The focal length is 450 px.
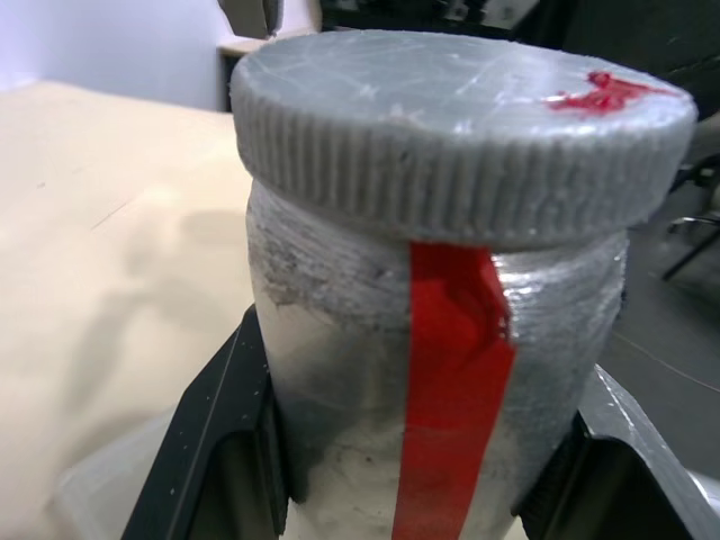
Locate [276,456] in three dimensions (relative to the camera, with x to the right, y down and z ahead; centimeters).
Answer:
(-1.2, 2.7, 6.5)

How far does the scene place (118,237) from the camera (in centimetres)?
37.5

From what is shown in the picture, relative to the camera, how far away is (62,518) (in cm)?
19.2

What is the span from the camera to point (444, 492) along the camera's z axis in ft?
0.193

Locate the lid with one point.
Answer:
[457,108]

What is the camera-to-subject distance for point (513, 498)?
2.49 inches

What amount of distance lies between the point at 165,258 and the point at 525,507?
34.6 centimetres

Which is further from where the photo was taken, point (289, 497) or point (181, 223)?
point (181, 223)

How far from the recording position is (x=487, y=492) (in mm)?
60

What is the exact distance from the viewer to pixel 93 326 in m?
0.288

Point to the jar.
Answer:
[450,384]

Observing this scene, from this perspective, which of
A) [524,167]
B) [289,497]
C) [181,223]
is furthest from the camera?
[181,223]

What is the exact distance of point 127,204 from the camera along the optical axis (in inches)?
16.63

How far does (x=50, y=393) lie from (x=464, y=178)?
280 mm

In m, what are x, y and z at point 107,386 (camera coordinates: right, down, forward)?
(-0.144, 0.066, 0.253)

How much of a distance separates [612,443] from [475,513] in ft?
0.068

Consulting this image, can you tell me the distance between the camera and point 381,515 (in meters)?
0.062

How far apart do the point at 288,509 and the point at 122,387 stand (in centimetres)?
22.1

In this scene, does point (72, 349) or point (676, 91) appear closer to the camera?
point (676, 91)
